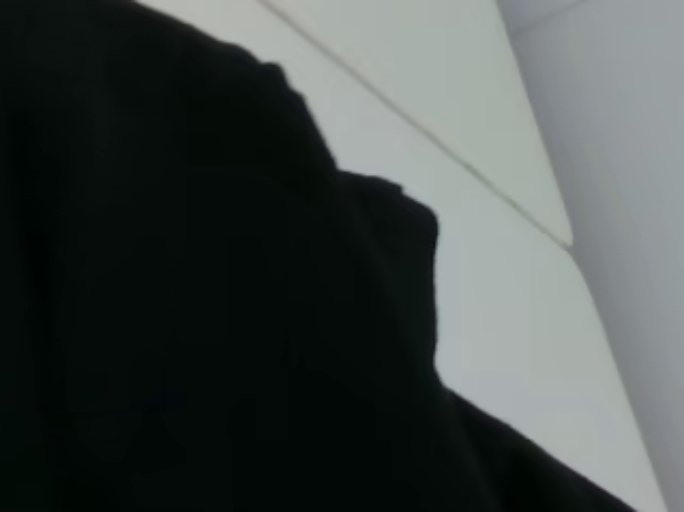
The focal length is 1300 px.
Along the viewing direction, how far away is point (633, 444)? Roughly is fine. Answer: 0.69m
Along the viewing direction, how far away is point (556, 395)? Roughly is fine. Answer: 0.59m
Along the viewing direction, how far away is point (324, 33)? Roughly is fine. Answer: 0.50m
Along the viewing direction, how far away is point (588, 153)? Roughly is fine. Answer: 0.79m
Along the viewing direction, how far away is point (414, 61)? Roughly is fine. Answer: 0.60m
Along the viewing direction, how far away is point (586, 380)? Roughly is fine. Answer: 0.65m
